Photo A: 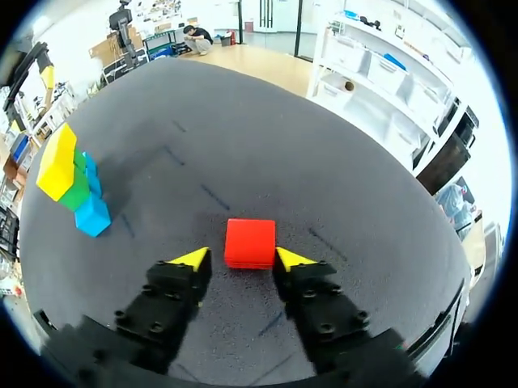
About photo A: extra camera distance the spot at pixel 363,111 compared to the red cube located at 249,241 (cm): 105
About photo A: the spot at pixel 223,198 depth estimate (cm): 15
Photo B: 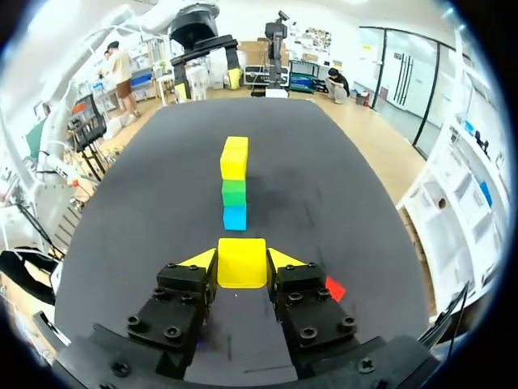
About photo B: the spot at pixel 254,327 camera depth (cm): 15
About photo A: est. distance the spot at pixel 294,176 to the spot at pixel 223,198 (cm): 7
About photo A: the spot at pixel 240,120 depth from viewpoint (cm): 21
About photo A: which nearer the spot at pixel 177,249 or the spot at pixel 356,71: spot at pixel 177,249
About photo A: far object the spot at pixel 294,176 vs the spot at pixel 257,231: spot at pixel 294,176
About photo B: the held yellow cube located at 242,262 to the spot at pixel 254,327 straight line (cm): 13
